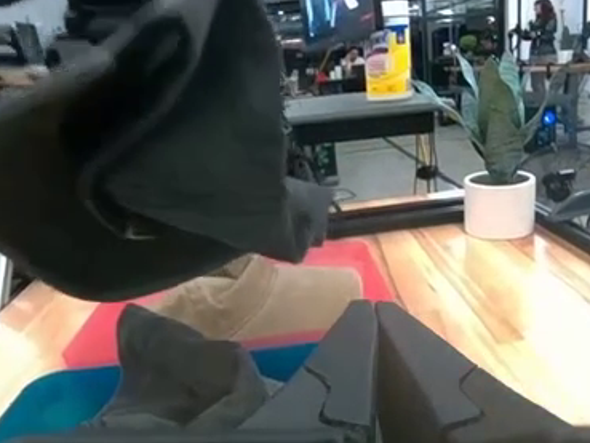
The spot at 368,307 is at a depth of 9.9 cm.
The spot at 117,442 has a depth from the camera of 3.4 cm.
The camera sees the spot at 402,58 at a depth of 114.4 cm.
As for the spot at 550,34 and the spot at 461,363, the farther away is the spot at 550,34.
